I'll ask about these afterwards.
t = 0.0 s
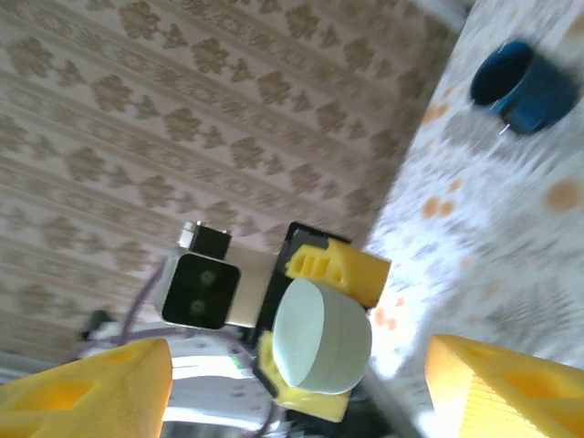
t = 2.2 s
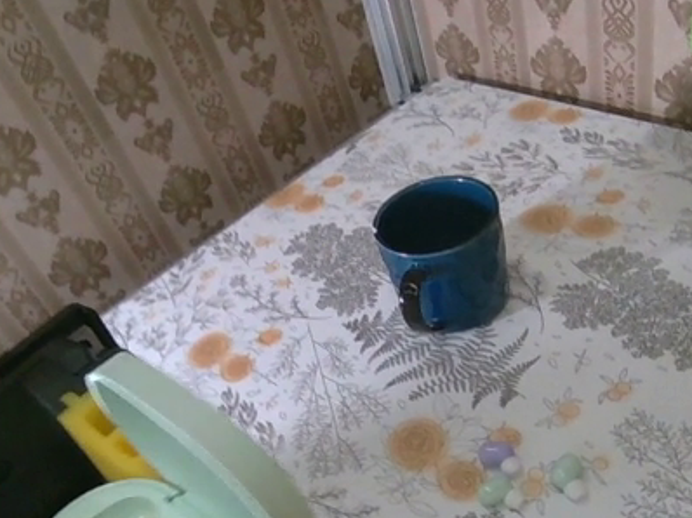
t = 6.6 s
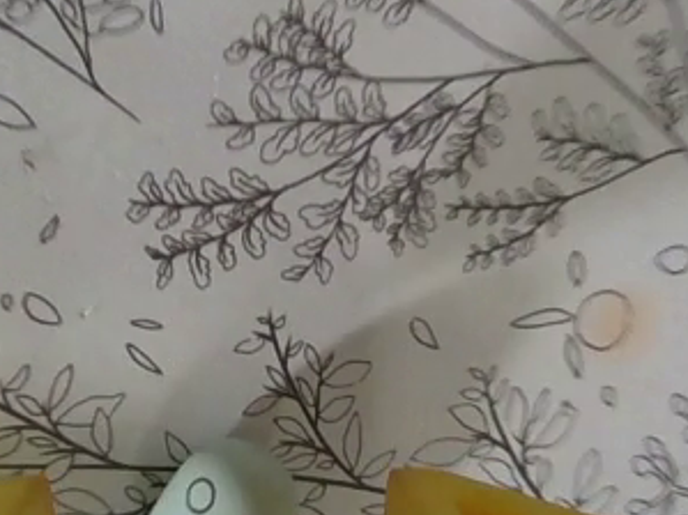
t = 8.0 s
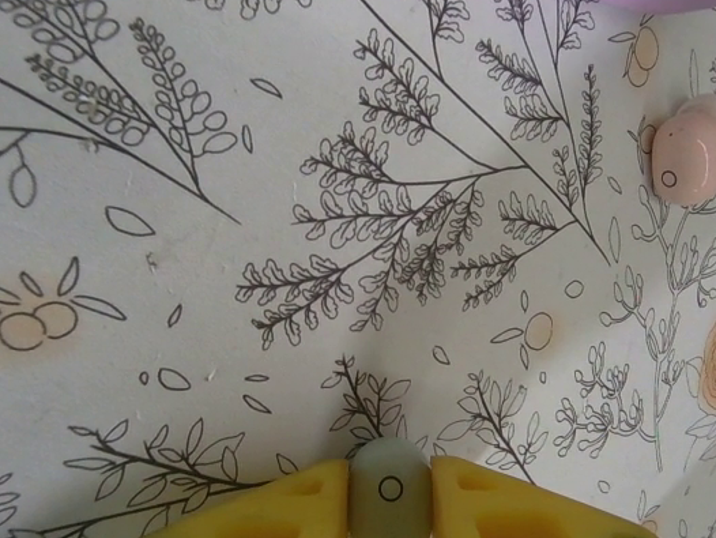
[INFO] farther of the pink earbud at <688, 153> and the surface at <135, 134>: The pink earbud at <688, 153>
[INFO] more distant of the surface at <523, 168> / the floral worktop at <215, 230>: The surface at <523, 168>
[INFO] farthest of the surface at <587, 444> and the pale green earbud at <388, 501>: The surface at <587, 444>
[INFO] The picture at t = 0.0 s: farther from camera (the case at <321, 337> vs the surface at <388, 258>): The surface at <388, 258>
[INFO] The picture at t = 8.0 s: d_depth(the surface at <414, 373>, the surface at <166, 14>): 3 centimeters
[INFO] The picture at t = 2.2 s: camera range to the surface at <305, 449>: 47 centimeters
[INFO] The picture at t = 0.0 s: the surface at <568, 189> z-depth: 38 centimeters
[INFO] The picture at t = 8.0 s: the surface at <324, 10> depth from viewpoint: 8 centimeters
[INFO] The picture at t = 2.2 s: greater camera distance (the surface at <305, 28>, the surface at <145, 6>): The surface at <305, 28>
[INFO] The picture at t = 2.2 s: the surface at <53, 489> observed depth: 18 centimeters
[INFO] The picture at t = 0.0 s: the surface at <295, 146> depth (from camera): 75 centimeters
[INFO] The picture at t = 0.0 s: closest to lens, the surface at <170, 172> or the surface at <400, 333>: The surface at <400, 333>
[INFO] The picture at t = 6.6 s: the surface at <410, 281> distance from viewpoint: 12 centimeters
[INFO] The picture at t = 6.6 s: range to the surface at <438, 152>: 12 centimeters
